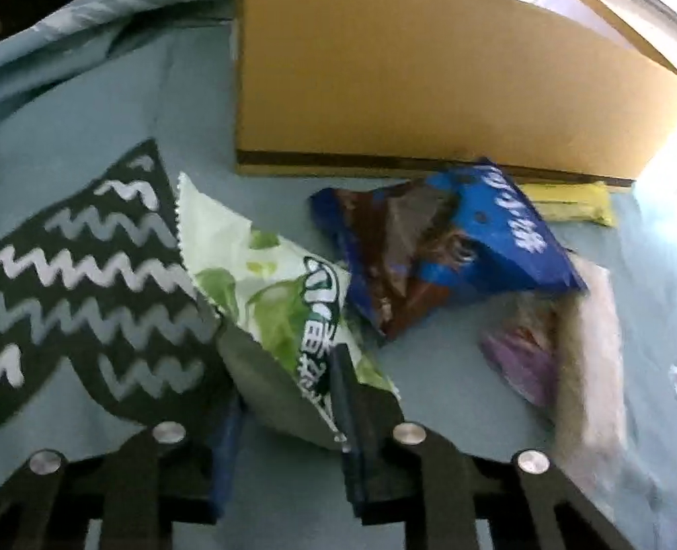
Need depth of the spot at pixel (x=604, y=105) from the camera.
19.7 cm.

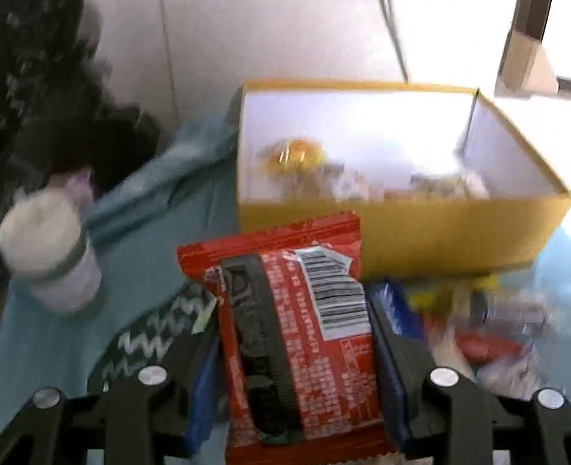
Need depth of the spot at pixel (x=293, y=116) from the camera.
45.2 cm.

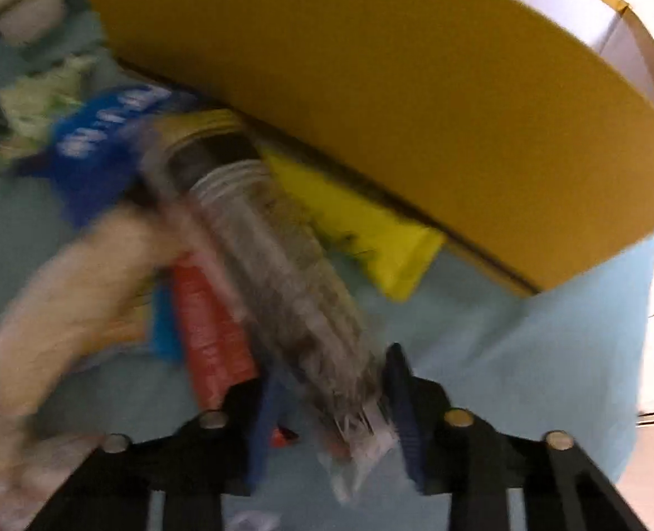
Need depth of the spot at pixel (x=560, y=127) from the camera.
7.4 cm.

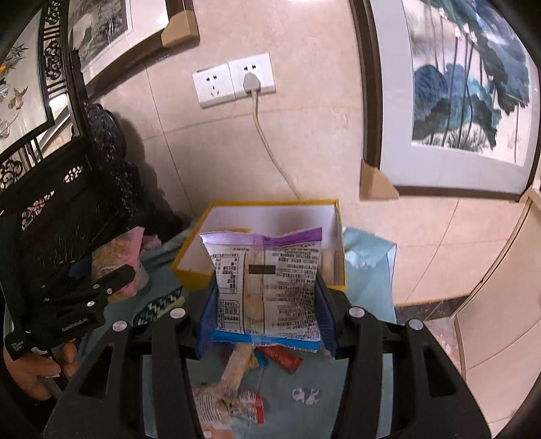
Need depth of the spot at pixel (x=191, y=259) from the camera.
43.0 cm.

